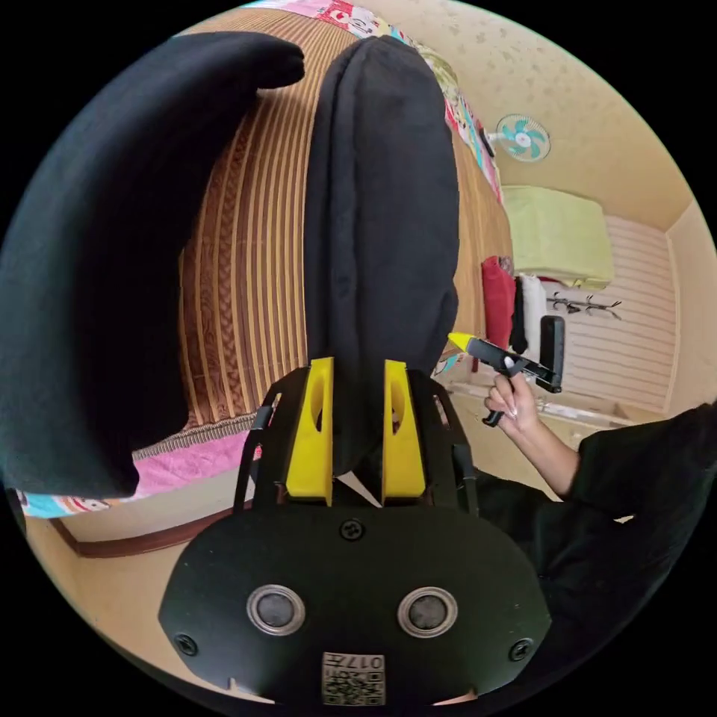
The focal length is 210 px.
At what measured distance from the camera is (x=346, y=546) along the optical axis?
1.64 inches

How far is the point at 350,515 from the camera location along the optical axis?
1.92 inches
